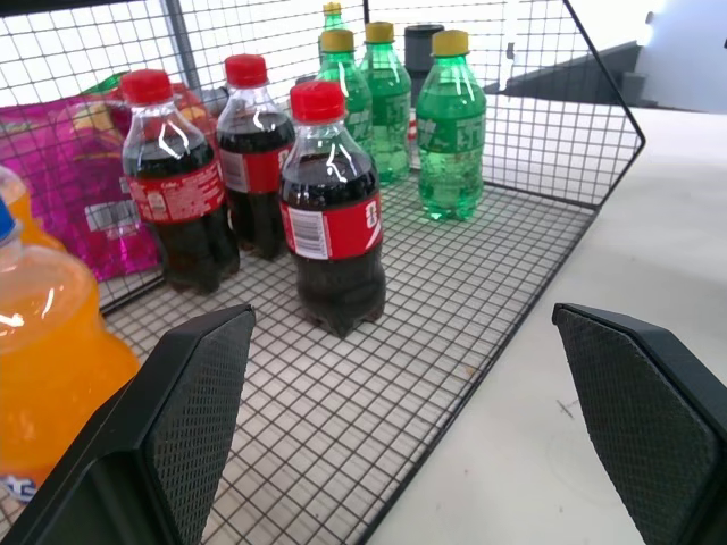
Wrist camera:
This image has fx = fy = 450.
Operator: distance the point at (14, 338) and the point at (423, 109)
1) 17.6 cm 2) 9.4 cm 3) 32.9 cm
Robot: 3)
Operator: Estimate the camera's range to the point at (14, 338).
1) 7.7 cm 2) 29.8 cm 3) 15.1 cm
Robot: 3)
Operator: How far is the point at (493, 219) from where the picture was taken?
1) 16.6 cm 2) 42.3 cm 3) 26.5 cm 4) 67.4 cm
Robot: 2)
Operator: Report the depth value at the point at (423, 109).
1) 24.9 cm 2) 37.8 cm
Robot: 2)
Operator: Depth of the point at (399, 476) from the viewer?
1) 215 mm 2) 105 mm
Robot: 1)
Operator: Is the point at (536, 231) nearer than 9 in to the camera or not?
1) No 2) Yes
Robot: 1)
